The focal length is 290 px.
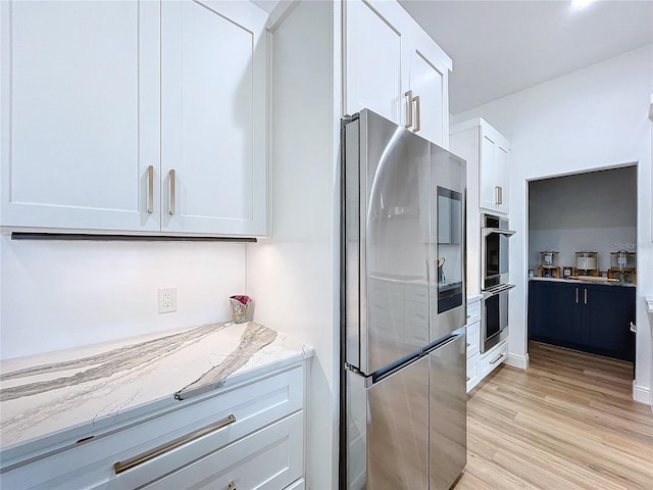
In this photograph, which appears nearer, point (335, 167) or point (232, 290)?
point (335, 167)

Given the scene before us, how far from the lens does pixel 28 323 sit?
3.52 feet

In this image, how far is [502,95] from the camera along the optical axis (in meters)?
3.33

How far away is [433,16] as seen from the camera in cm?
211

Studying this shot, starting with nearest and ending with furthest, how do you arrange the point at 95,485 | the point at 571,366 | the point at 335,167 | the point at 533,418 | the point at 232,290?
the point at 95,485, the point at 335,167, the point at 232,290, the point at 533,418, the point at 571,366

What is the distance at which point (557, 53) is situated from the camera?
2.57 meters

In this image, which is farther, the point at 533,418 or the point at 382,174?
the point at 533,418

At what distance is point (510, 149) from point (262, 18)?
3.11 meters

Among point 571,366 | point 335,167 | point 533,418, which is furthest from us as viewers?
point 571,366

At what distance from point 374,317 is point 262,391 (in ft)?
1.58

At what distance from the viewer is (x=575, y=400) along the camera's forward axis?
96.9 inches

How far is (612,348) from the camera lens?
10.8 feet

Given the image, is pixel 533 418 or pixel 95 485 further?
pixel 533 418

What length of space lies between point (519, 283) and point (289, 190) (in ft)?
10.2

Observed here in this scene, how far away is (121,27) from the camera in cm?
101

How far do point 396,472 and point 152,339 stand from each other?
117 centimetres

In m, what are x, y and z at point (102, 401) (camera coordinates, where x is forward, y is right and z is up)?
(0.77, -0.61, -0.43)

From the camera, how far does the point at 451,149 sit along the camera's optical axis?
9.73 feet

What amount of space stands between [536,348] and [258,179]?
4.28m

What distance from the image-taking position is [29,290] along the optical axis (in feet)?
3.53

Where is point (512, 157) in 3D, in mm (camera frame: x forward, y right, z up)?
(3289, 2147, 1006)

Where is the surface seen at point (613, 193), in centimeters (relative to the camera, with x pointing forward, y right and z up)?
(381, 383, 69)

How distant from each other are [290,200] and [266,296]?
1.70ft
